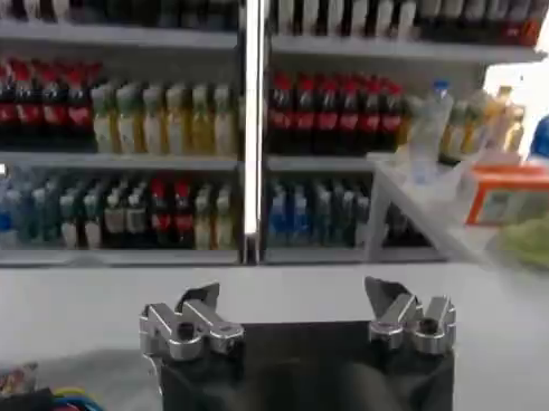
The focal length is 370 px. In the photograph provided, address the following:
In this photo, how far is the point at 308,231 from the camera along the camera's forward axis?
3.591ft

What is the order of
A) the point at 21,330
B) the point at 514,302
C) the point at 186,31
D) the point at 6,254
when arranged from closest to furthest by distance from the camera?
the point at 21,330 < the point at 514,302 < the point at 186,31 < the point at 6,254

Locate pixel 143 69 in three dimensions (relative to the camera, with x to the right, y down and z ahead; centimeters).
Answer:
(-37.1, -38.5, 104.9)

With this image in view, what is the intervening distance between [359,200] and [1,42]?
106.4 centimetres

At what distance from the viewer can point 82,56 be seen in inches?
40.26

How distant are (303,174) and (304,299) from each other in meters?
0.860

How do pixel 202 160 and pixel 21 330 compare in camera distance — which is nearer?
pixel 21 330

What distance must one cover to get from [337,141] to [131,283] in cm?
75.8

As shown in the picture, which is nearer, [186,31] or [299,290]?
[299,290]

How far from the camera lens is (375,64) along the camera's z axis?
107.4 cm

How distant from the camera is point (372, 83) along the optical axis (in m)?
1.014

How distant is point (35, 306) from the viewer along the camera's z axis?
317 millimetres

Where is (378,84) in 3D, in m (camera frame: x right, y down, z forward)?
(0.289, -0.335, 1.007)

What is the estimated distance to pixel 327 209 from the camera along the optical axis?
3.464ft

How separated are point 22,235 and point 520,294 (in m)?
1.182

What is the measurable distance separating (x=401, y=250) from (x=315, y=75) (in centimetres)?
56.6

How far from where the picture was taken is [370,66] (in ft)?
3.533

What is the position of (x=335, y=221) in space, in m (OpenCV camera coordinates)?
(0.181, 0.048, 1.071)

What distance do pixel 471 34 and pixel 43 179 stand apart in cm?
131.0

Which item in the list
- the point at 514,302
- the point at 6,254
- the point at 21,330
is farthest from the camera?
the point at 6,254

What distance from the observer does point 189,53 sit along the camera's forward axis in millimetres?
1036

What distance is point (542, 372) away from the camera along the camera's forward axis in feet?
0.846
